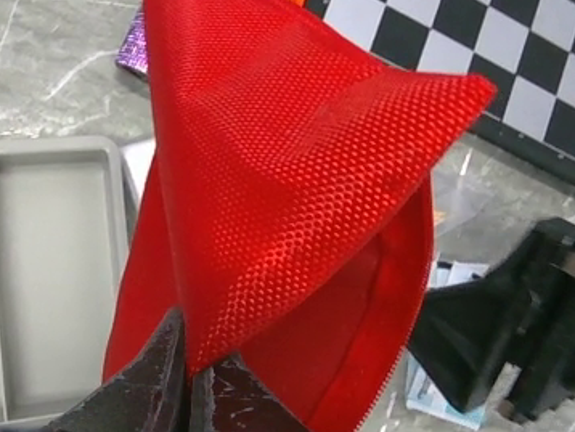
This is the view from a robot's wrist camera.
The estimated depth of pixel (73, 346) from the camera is 35.1 cm.
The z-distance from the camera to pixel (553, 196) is 48.5 cm.
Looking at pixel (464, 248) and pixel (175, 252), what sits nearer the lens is pixel (175, 252).
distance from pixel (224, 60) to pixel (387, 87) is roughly 4.2 cm
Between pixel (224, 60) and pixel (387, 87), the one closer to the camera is pixel (387, 87).
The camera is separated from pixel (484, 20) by 45.1 cm.
